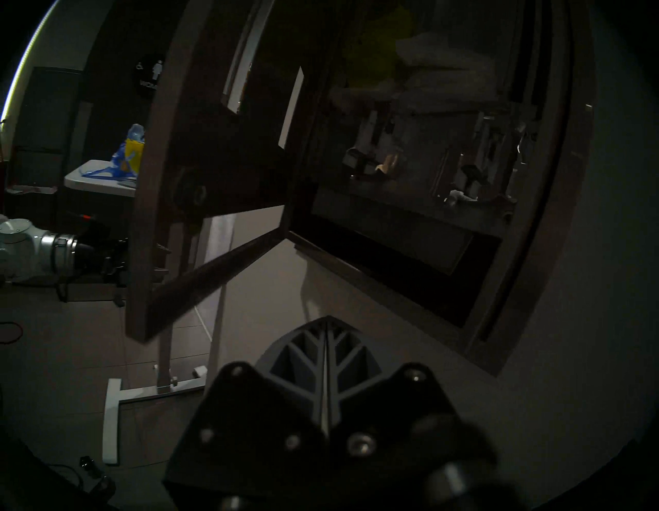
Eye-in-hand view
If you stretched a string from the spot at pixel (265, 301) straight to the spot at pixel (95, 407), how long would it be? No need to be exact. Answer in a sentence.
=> Measured in 3D, the distance from the spot at pixel (265, 301) to the spot at pixel (95, 407) is 43 inches.
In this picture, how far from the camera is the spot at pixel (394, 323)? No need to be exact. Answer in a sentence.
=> In camera coordinates, the spot at pixel (394, 323) has a depth of 12 inches.
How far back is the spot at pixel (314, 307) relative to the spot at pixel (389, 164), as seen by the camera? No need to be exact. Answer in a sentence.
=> Seen from the camera, the spot at pixel (314, 307) lies further off than the spot at pixel (389, 164) by about 6 inches.
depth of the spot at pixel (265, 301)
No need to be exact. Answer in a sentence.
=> From the viewpoint of this photo, the spot at pixel (265, 301) is 20 inches away.
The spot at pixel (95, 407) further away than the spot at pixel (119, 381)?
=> no
